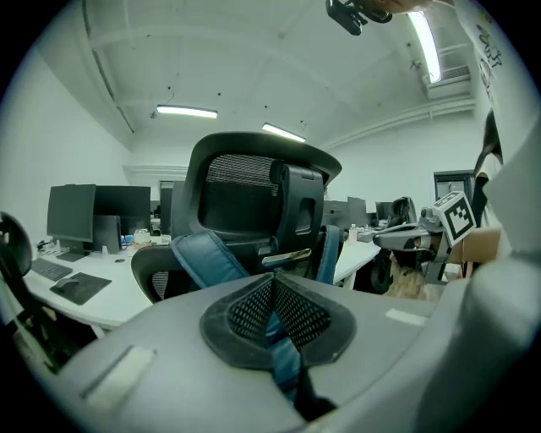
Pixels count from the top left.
**Distance of point (226,114) from camera < 4 m?**
Yep

**Which object lies further away from the lens, point (306,113) or point (365,261)?**
Point (306,113)

**What's the depth to the blue strip at (206,258)?**
~0.15 m

**How far does the camera sit from point (363,144)?**
~2.26 m

**i need the depth for point (368,255)**
~0.70 m

**Looking at this photo, would you say point (206,208) is nearer to the camera than point (319,102)?**
Yep

